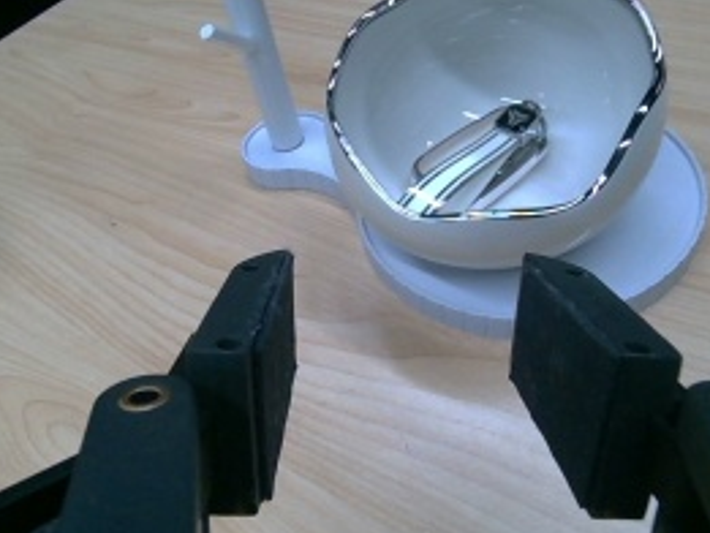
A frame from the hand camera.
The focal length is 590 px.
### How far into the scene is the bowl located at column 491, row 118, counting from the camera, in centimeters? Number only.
29.6

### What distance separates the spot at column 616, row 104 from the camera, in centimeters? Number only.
25.4

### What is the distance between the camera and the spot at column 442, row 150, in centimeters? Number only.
28.8

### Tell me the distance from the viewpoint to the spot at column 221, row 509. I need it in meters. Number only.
0.079

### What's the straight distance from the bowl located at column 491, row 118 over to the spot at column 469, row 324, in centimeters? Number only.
10.7

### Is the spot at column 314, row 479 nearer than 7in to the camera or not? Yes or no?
no

